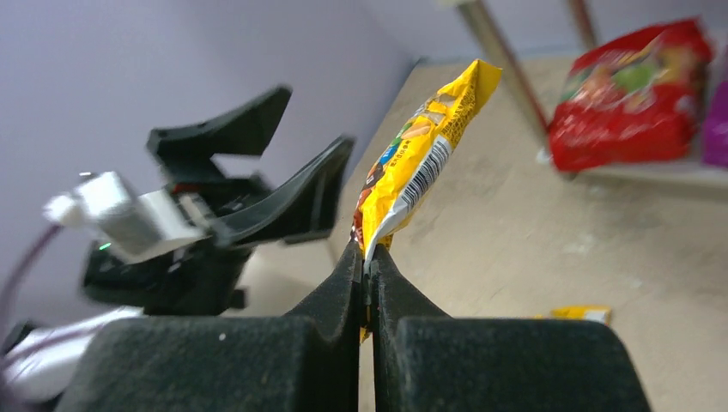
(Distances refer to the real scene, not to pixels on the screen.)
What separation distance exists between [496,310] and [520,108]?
277mm

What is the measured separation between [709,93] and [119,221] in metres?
0.53

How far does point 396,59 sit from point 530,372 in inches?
39.49

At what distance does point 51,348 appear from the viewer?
37.4 cm

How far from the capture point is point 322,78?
842mm

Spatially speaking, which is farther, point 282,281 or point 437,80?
point 437,80

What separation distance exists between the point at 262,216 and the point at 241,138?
0.11m

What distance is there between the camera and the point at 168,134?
303 mm

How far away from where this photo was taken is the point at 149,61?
0.64 meters

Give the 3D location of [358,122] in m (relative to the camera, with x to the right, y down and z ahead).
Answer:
(-0.031, -0.223, 0.925)

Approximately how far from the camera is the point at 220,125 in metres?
0.32

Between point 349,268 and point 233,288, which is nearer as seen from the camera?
point 349,268

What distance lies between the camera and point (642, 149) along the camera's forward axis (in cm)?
38.4

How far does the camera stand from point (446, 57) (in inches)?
34.46

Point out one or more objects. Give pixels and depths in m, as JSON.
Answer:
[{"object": "yellow candy bag", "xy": [413, 162], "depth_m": 0.140}]

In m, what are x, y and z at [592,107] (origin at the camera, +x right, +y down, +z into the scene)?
(0.251, -0.118, 0.418)

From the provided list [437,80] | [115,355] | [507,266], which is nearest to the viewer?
[115,355]

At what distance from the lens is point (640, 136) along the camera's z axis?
37.6 centimetres
